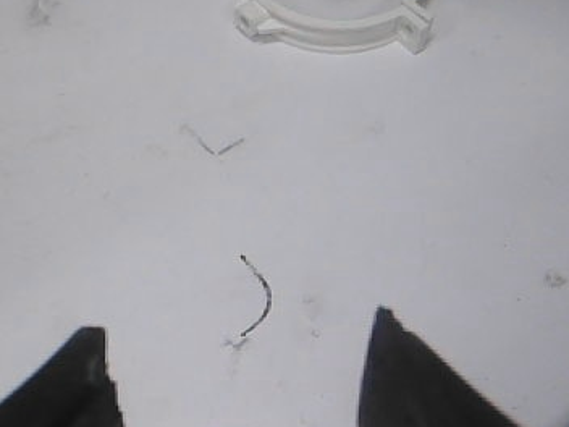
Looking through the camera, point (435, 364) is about 0.107 metres away.
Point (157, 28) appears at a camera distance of 0.461 metres.
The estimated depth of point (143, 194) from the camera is 0.402 metres.
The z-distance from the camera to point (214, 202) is 0.401 metres.
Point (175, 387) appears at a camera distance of 0.351 metres.
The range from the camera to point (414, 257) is 0.388 metres.
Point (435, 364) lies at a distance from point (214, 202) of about 0.301 metres.
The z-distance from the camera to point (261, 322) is 0.368 metres.
